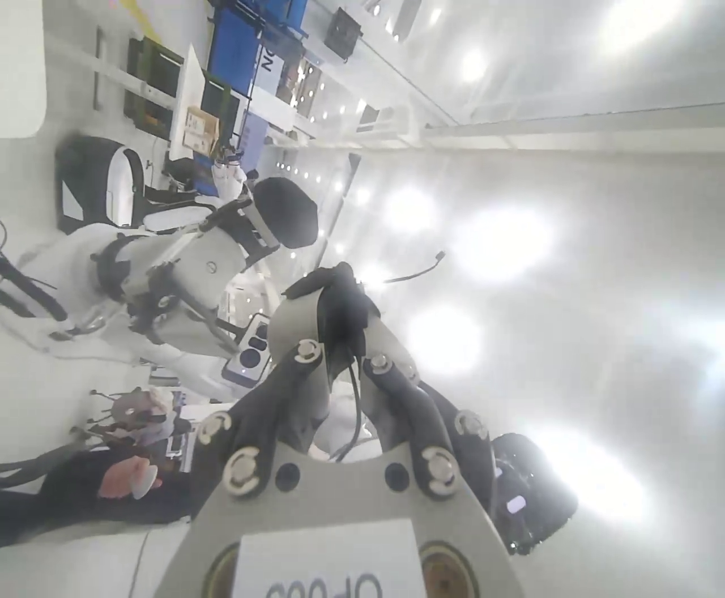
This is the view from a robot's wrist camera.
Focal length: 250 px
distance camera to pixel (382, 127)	5.51m
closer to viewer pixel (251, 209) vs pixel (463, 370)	pixel (251, 209)
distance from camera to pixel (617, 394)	2.97m
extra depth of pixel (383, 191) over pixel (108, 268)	5.58m
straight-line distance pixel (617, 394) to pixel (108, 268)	4.49m
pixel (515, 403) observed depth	3.74m
